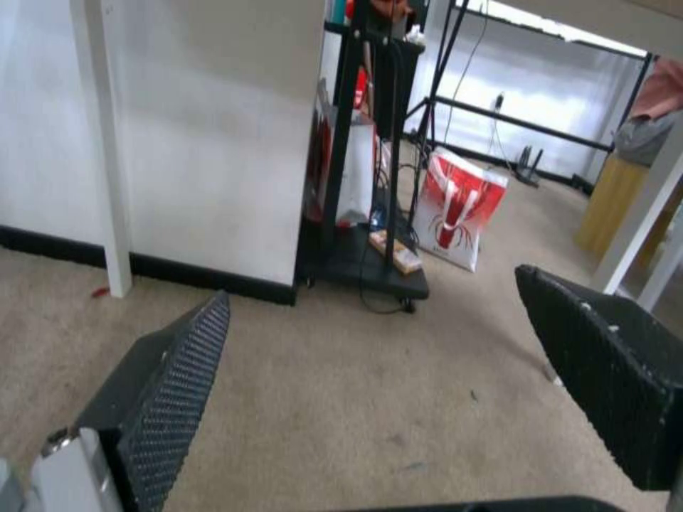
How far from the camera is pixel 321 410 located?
73.9 cm

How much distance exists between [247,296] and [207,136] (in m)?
0.33

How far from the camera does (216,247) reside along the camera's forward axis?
2.939 ft

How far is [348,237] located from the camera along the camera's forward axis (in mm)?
1160

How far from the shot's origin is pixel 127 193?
834 millimetres

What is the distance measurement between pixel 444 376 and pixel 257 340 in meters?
0.48

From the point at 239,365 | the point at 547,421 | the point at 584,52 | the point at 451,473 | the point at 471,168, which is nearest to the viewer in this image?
the point at 451,473

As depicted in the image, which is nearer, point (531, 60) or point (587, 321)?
point (587, 321)

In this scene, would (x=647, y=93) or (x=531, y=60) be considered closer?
(x=647, y=93)

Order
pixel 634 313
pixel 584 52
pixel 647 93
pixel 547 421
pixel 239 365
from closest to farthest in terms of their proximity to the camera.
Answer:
pixel 634 313
pixel 239 365
pixel 547 421
pixel 647 93
pixel 584 52

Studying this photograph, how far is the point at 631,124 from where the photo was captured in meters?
1.67

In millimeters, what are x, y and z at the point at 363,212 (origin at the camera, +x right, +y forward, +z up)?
(70, 1117, 124)

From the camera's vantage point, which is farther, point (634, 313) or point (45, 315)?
point (45, 315)

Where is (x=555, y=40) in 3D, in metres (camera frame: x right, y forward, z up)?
(1.598, 2.554, 1.254)

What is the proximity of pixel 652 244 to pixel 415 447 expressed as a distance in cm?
198.5

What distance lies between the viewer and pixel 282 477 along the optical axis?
0.62 metres

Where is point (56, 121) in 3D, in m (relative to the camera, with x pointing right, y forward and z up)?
(-0.642, 0.768, 0.241)

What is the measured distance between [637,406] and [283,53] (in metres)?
0.77

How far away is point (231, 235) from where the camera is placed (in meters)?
0.89

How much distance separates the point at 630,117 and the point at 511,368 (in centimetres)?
139.7

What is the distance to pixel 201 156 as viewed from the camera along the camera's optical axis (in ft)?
2.65

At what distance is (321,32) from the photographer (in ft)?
2.37

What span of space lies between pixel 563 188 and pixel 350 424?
292.5 cm
